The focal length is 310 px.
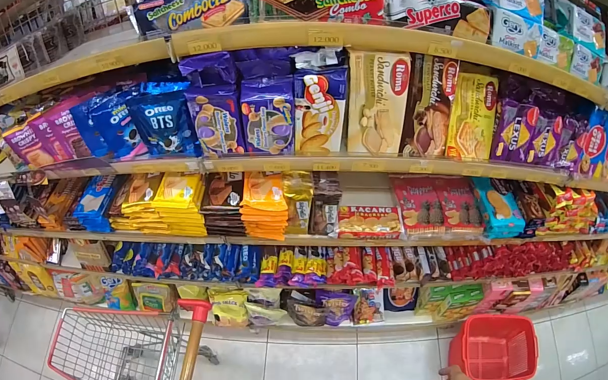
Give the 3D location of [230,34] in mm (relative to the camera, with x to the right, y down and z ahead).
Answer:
(-101, -232, 409)

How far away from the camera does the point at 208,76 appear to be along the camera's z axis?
47.1 centimetres

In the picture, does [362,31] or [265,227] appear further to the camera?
[265,227]

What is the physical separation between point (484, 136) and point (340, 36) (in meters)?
0.364

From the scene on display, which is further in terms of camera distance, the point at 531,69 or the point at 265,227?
the point at 265,227

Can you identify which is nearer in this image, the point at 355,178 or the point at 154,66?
the point at 154,66

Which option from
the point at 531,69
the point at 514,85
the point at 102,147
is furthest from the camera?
the point at 102,147

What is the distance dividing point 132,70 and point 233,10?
365mm

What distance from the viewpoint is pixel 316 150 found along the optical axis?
0.563 metres

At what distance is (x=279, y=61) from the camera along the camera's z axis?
441 mm

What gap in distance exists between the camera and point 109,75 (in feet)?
1.957

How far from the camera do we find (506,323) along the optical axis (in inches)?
40.40

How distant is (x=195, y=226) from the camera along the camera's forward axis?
662 millimetres

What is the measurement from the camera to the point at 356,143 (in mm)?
556

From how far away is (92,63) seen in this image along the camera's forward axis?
39.9 centimetres

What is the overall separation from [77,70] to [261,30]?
1.076 ft

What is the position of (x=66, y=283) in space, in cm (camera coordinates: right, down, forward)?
(-100.1, 38.2, 98.6)

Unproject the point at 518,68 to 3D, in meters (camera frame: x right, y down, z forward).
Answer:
(0.372, -0.215, 0.409)

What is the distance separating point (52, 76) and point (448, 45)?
2.216 ft

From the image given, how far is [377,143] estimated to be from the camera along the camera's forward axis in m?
0.554

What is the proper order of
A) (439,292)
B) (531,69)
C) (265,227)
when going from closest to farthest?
(531,69) → (265,227) → (439,292)

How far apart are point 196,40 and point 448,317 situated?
3.921 feet

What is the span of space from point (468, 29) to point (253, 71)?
35.5 cm
